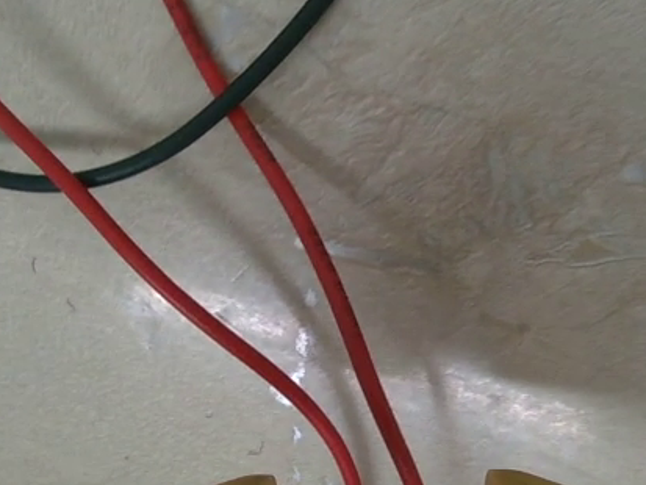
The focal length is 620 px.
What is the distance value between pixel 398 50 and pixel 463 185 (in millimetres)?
24

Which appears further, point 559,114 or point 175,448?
point 175,448

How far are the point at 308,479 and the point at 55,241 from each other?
0.232 feet

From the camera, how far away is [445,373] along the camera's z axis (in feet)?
0.371

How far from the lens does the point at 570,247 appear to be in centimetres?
10.1

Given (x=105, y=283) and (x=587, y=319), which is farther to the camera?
(x=105, y=283)

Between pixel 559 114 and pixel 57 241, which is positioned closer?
pixel 559 114

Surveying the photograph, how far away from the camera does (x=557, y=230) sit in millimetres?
101

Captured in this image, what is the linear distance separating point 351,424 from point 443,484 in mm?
22

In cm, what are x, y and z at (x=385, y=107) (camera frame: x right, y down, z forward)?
(1.1, -2.2, 10.3)

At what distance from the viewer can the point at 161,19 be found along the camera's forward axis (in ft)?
0.361

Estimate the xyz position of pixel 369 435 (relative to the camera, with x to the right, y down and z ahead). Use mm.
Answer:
(9, 39, 121)

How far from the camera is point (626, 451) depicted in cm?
10.7

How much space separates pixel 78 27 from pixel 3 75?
19 mm

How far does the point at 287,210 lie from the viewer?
11.1 centimetres

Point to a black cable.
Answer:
(188, 133)

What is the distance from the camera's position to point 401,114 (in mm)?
103

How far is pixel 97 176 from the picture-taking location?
115 mm
